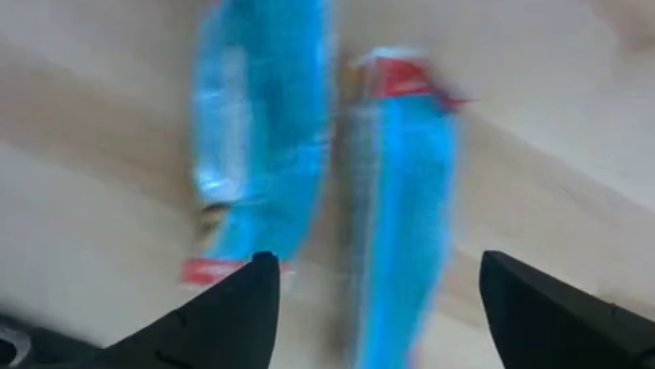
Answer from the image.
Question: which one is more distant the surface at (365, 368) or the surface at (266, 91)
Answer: the surface at (365, 368)

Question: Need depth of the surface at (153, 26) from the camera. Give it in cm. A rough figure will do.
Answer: about 13 cm

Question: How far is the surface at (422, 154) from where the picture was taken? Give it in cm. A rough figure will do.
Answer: about 12 cm

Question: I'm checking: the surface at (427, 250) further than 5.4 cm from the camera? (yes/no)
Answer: yes

